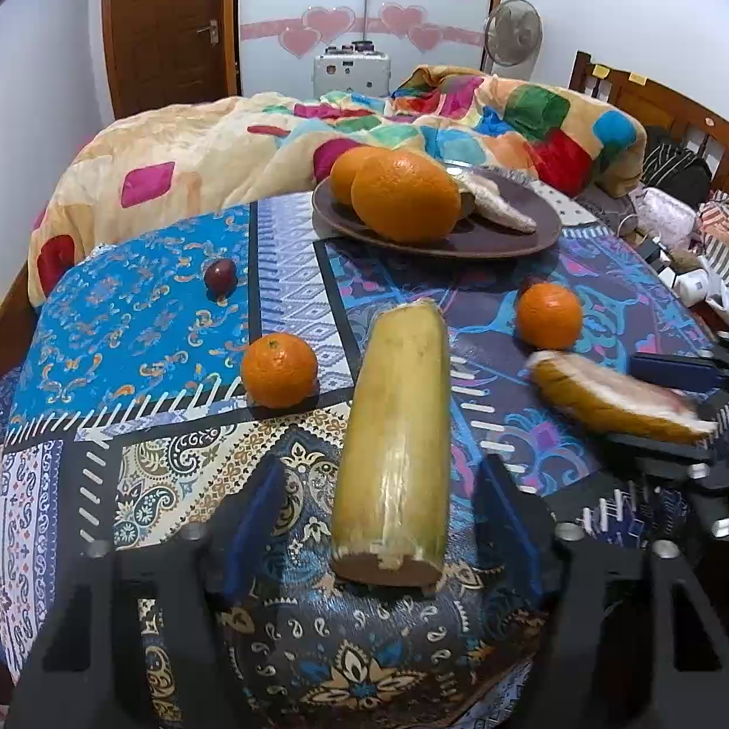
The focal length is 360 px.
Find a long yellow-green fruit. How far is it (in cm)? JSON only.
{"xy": [392, 480], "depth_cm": 9.7}
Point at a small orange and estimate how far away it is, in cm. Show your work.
Location: (280, 363)
Edge pixels: (245, 387), (314, 353)
Apparent size = sqrt((314 - 245)**2 + (387 - 353)**2) = 77 px
Real size ~ 3.2 cm
Depth = focal length * real size / apparent size = 360 * 3.2 / 77 = 15.0 cm
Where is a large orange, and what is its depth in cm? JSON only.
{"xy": [405, 198], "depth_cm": 17.7}
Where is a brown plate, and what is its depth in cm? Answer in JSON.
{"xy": [476, 237], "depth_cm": 23.9}
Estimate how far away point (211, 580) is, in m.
0.060
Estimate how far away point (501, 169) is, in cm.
33.3
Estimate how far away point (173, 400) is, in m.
0.151
